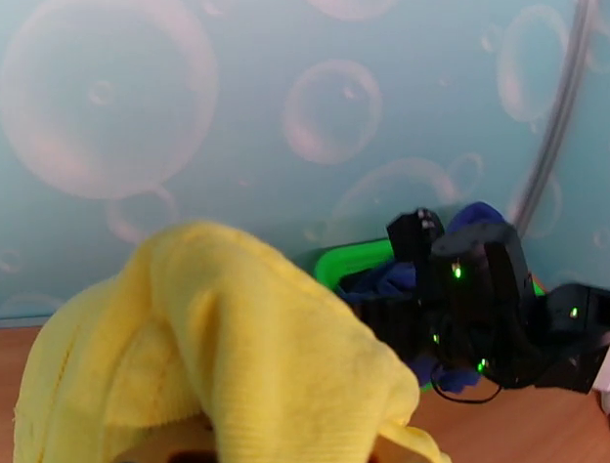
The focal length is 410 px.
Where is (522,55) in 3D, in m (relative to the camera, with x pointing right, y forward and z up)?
(0.411, 0.625, 0.320)

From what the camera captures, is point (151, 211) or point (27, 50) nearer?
point (27, 50)

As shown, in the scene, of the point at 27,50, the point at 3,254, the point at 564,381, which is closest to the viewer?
the point at 564,381

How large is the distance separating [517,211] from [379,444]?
3.101ft

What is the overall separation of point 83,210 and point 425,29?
561 mm

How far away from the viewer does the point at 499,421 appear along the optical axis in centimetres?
49.1

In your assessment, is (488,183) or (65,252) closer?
(65,252)

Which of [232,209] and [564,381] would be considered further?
[232,209]

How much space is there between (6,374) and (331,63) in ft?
2.19

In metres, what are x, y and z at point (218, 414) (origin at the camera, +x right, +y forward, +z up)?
(-0.014, 0.063, -0.031)

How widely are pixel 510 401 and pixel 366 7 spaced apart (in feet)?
1.98

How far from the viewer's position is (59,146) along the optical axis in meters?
0.45

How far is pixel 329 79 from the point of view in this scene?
53.7cm

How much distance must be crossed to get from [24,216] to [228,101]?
13.01 inches

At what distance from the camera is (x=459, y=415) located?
0.50 meters

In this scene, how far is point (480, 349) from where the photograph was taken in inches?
11.36

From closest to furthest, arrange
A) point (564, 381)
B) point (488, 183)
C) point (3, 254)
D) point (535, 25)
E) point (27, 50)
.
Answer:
point (564, 381)
point (27, 50)
point (3, 254)
point (535, 25)
point (488, 183)

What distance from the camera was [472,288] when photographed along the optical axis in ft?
0.94

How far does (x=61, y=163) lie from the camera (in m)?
0.46

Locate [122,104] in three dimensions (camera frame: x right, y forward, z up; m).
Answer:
(-0.223, 0.453, 0.157)

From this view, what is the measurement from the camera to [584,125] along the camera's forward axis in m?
0.70

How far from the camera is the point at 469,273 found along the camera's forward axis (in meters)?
0.28

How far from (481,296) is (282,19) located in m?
0.40
